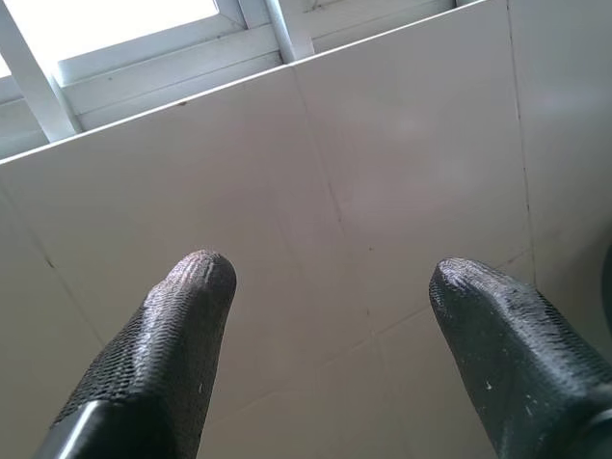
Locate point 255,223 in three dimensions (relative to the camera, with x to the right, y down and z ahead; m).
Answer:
(-0.036, -0.004, 0.284)

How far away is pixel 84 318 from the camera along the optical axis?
26.2 cm

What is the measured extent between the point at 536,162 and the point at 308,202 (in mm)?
232

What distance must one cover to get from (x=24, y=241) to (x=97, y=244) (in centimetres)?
3.9

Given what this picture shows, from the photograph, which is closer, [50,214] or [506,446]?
[506,446]

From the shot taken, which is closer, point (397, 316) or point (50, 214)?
point (50, 214)

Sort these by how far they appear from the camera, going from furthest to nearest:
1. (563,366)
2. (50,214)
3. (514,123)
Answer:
(514,123), (50,214), (563,366)

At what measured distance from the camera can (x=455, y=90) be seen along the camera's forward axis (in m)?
0.31

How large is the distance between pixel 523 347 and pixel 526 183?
1.185 ft

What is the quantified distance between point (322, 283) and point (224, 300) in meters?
0.23

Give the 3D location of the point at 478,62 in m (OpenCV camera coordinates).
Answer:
(0.138, -0.134, 0.311)

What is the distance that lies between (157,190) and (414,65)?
0.677 feet

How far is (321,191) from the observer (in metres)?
0.29

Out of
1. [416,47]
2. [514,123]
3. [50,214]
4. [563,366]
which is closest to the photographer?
[563,366]

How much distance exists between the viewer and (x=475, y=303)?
80mm

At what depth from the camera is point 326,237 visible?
0.31 m

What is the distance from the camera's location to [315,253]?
0.31 meters

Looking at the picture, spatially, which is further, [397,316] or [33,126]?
[397,316]

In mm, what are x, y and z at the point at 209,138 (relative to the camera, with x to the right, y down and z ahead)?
(-63, -59, 255)

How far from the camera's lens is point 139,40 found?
30.5 centimetres

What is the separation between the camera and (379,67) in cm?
28.2

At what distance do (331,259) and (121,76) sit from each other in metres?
0.22

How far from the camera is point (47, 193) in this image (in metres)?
0.23
